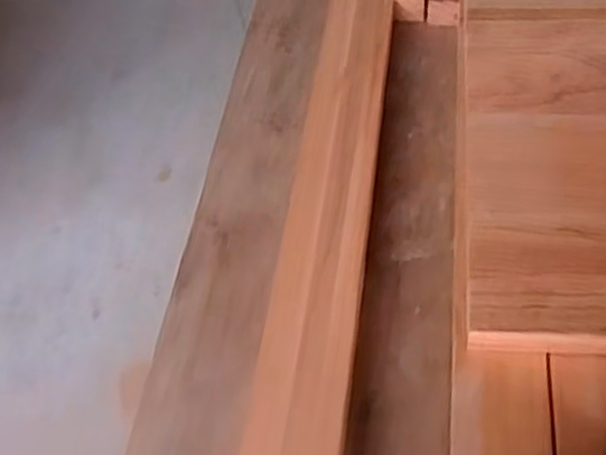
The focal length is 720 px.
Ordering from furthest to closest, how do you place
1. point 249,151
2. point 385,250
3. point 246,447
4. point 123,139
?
point 123,139
point 249,151
point 385,250
point 246,447

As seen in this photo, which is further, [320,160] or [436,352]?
[320,160]

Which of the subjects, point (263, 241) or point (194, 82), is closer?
point (263, 241)

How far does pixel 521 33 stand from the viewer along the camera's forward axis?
0.83 m

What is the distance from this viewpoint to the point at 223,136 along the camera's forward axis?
3.058 feet

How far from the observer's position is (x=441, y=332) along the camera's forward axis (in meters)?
0.76

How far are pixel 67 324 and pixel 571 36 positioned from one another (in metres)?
1.33

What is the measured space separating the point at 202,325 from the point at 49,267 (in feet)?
3.63

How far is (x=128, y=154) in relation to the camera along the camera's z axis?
2.06 meters

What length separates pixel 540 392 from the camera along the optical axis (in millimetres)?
674

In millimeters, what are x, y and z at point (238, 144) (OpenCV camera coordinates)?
(-80, -109, 924)

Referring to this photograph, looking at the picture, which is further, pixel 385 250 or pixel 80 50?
pixel 80 50

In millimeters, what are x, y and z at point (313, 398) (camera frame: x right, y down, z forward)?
(13, 160, 707)

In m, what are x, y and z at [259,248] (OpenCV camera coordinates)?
(-0.048, 0.021, 0.853)

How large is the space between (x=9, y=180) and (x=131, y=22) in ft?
2.00

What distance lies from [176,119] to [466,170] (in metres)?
1.43

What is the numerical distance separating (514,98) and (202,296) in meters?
0.42

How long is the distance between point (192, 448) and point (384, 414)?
19.4 centimetres

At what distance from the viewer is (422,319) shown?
0.78 m

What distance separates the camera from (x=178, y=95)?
2.13 meters

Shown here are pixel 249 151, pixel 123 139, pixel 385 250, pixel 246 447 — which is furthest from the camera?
pixel 123 139

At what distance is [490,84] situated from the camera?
2.669ft

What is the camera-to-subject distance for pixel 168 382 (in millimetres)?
777
